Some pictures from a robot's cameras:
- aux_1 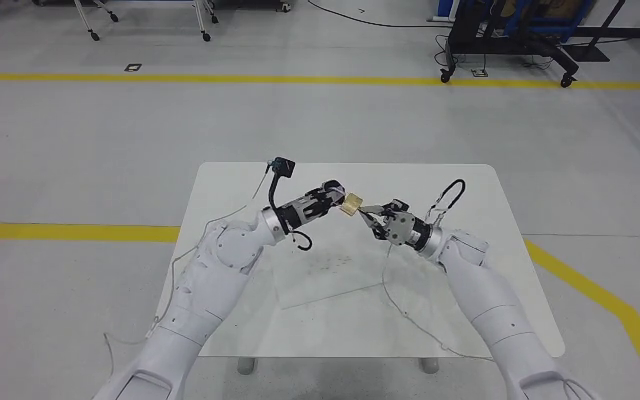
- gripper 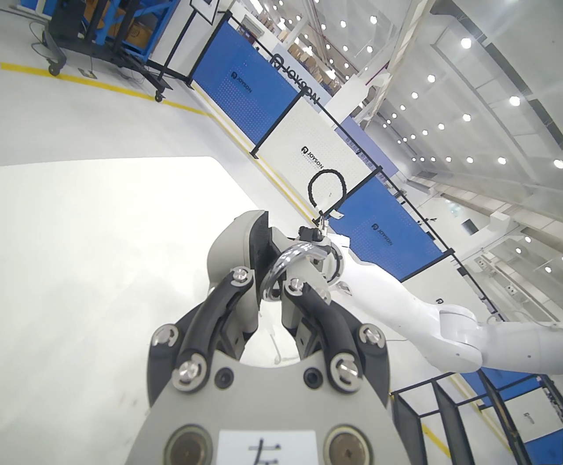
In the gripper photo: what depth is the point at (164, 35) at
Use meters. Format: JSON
{"result_m": 2.30}
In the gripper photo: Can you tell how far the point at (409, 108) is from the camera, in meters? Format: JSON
{"result_m": 5.55}
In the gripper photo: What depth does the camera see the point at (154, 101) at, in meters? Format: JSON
{"result_m": 2.04}
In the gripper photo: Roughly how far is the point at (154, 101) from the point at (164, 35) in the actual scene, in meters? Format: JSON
{"result_m": 1.03}
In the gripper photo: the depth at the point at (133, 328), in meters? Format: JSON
{"result_m": 0.25}
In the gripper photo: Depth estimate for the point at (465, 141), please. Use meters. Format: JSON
{"result_m": 4.84}
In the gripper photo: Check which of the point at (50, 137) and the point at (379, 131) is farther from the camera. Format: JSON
{"result": "point at (379, 131)"}
